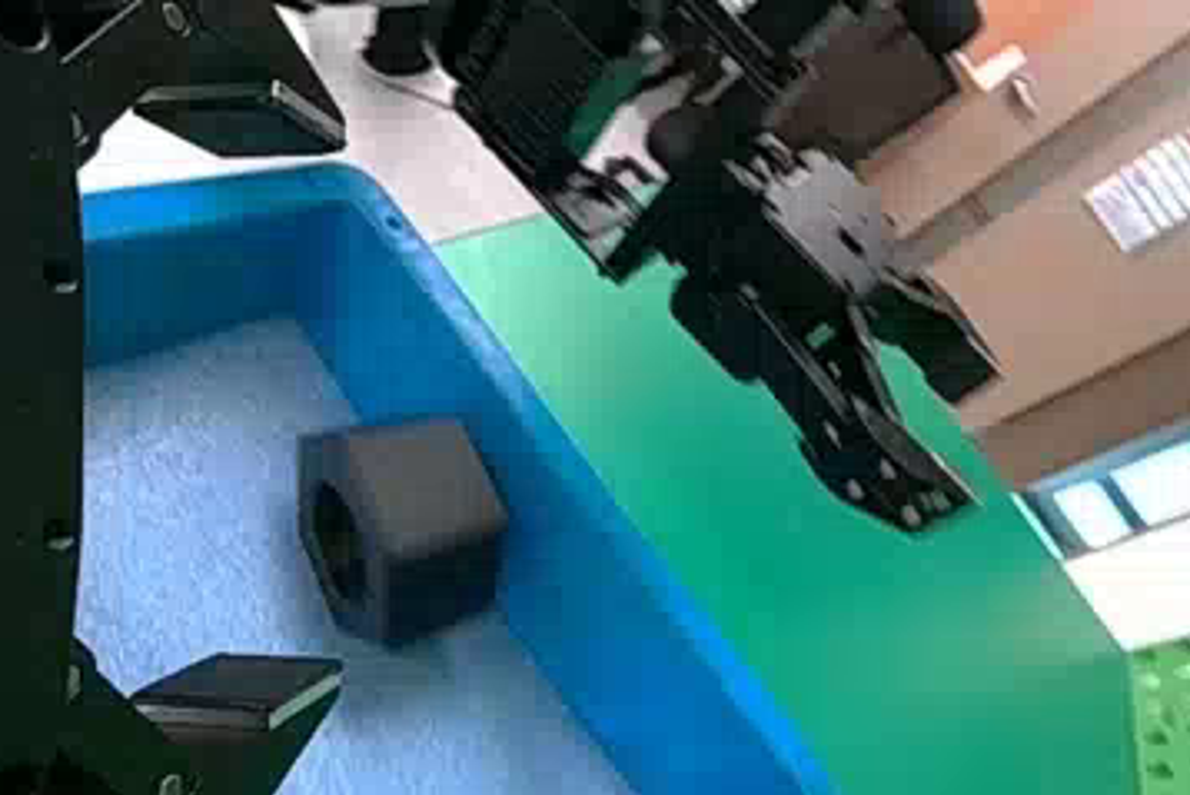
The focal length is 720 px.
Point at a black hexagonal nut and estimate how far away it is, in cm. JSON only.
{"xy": [400, 503], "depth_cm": 26.9}
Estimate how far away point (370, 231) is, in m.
0.319
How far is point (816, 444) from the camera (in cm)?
25.4
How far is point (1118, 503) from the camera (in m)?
2.887
